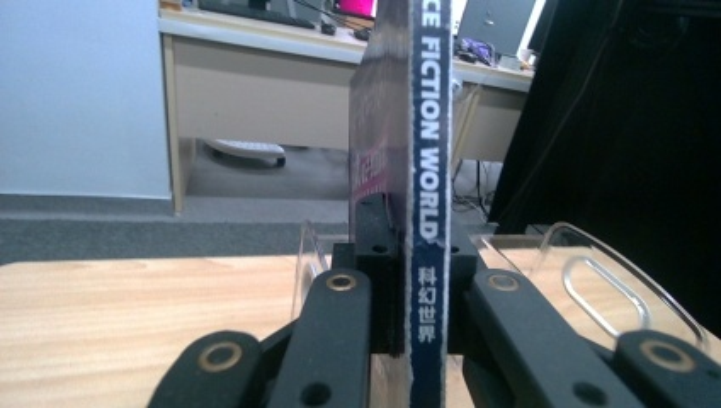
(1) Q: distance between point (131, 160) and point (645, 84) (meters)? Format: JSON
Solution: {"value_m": 1.89}
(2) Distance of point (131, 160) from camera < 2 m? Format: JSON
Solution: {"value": true}
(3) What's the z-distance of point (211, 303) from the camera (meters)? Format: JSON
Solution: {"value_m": 0.36}
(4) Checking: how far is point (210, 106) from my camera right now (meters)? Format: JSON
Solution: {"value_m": 1.36}
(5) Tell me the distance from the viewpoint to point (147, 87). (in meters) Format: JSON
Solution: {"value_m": 1.27}
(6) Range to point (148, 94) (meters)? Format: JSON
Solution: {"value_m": 1.28}
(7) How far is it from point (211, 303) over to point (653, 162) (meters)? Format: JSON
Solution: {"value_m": 1.52}
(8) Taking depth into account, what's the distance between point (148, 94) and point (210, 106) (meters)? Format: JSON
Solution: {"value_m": 0.20}
